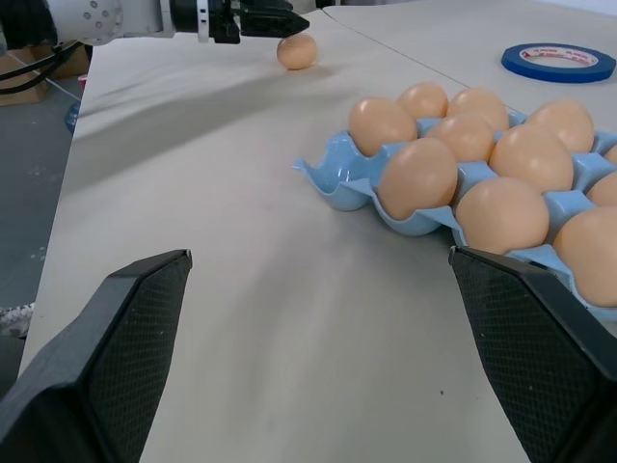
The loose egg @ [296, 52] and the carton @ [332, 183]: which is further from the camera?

loose egg

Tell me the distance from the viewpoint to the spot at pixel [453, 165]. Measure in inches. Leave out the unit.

8.8

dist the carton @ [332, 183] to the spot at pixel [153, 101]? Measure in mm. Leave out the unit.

294

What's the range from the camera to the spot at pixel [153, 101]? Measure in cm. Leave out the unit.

44.4

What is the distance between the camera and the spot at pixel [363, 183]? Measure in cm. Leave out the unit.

23.4

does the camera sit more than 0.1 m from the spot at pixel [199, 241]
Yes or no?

yes

